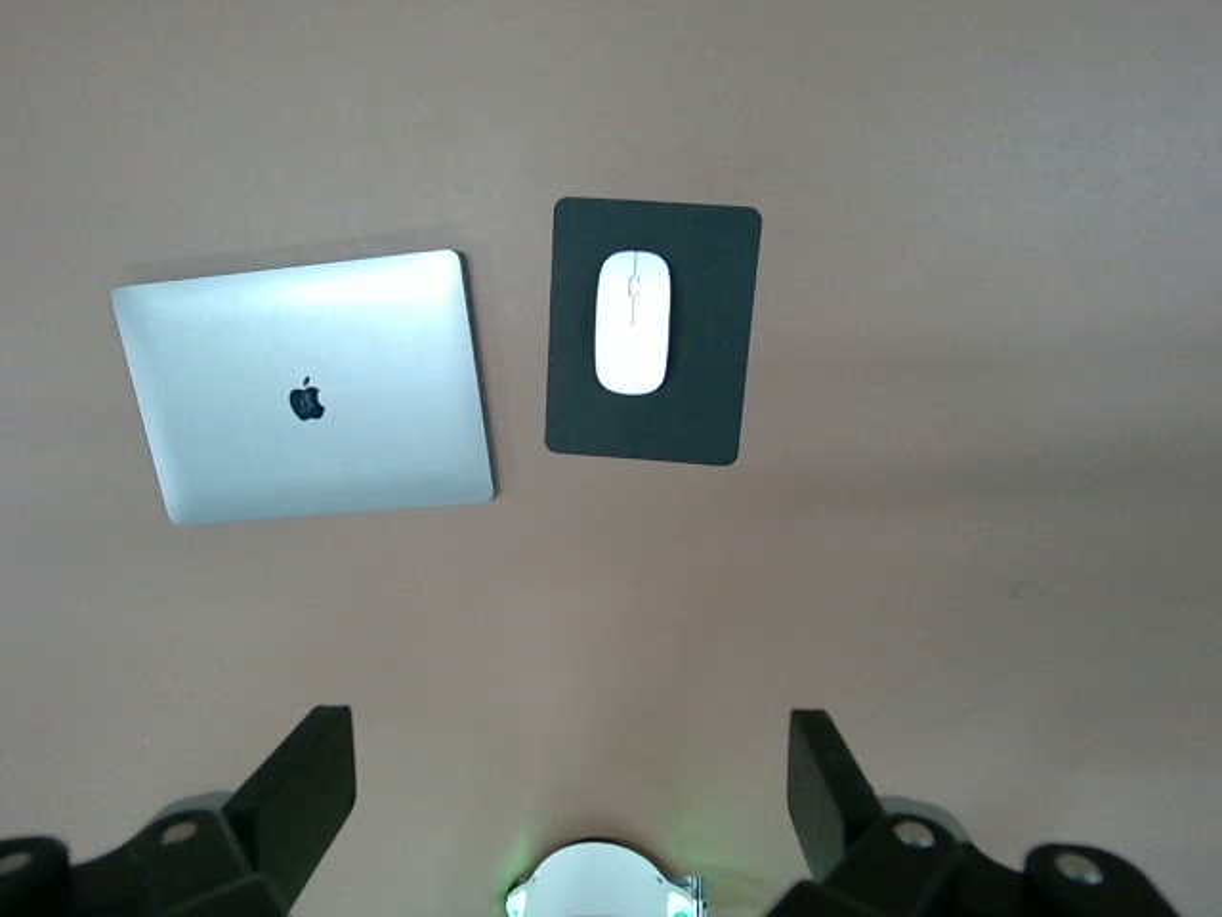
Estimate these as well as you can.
Between the silver laptop and the mouse, the bigger one in real life is the silver laptop.
To reach the mouse, the silver laptop would have to move horizontally in the image, toward the right.
